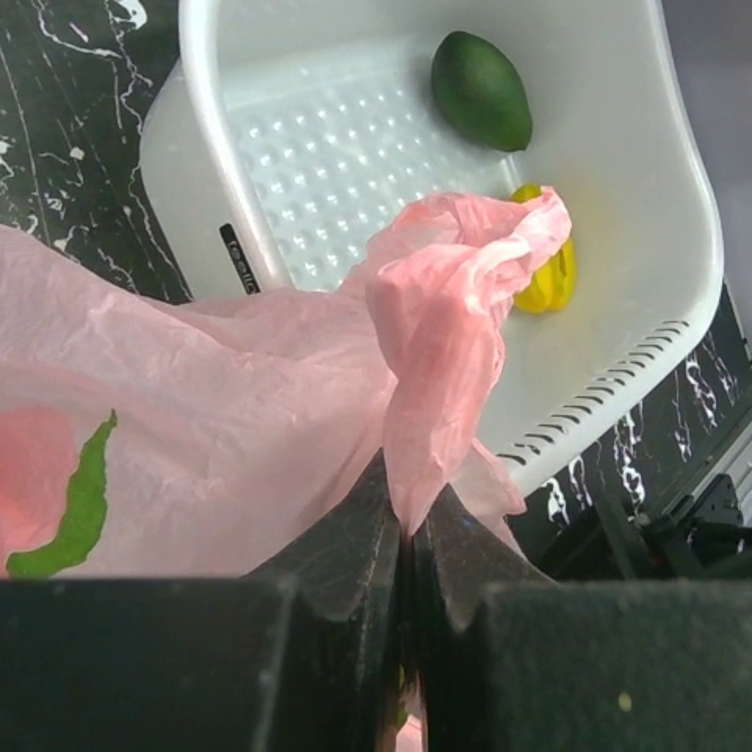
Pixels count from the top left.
### Which vertical line of a 3x3 composition grid lies farther from the pink plastic bag at (33, 423): right or left?
Right

### Of the right or left border of the picture, which does the pink plastic bag at (33, 423) sit away from?
Right

